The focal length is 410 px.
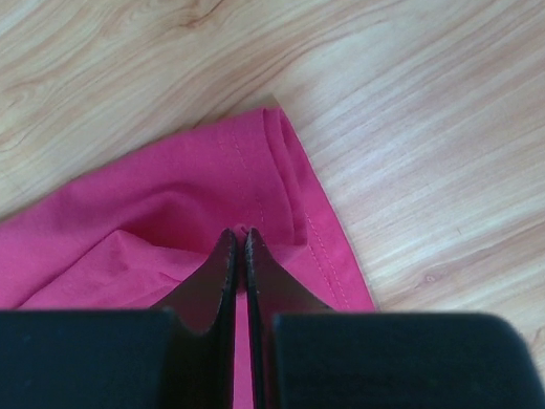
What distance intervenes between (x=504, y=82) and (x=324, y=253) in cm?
10.7

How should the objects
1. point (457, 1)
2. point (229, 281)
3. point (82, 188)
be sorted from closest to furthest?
point (229, 281)
point (457, 1)
point (82, 188)

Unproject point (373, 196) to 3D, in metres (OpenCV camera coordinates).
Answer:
(0.046, -0.004, 0.191)

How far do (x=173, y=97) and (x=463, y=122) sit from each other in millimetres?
128

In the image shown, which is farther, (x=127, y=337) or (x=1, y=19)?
(x=1, y=19)

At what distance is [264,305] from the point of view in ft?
0.270

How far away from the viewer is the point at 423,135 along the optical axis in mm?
182

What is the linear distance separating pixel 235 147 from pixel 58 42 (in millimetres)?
92

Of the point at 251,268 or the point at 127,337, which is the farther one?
the point at 251,268

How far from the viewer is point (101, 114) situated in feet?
0.593

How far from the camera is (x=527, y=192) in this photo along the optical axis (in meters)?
0.189

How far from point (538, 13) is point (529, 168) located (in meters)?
0.064

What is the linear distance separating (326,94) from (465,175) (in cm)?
7.3

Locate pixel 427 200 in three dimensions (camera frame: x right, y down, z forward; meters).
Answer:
(0.071, -0.002, 0.191)

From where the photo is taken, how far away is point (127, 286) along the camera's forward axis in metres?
0.206

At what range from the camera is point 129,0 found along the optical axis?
0.540 ft

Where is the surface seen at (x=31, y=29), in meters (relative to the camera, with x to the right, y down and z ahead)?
(-0.107, -0.077, 0.169)

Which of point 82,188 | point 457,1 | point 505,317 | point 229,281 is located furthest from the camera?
point 505,317

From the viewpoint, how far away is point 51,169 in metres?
0.190

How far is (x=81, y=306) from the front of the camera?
20.9 cm

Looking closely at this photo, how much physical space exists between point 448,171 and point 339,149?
0.050m

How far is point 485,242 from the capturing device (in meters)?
0.198

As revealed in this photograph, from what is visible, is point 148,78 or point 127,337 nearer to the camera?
point 127,337
